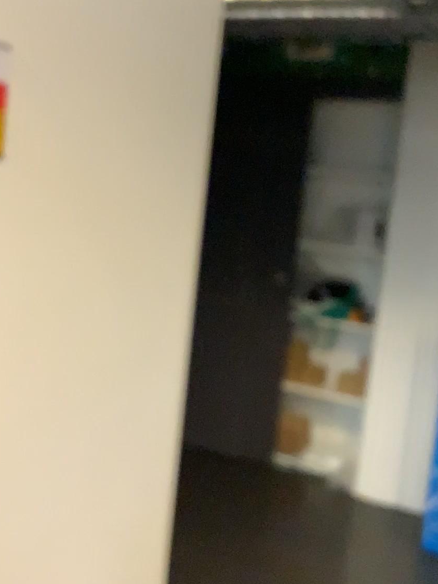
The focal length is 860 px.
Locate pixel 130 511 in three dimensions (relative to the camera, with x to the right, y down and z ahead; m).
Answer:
(-0.24, 0.60, 2.33)

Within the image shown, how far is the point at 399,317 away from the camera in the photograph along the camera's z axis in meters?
4.28

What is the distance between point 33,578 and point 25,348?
0.56 meters

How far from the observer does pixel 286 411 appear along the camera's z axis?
4.83 meters

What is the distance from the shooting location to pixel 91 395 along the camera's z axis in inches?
82.2

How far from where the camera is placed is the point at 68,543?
2089 millimetres

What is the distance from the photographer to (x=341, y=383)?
4.79m

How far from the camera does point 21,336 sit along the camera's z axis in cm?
182

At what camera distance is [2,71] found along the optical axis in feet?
5.41

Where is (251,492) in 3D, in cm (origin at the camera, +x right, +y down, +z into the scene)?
(16, 101, 432)

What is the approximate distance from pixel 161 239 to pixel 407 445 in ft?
8.05

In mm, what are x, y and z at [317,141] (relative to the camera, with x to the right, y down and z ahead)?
(550, -836, 4780)

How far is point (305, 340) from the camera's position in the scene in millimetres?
4802

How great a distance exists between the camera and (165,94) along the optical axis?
2.18 meters
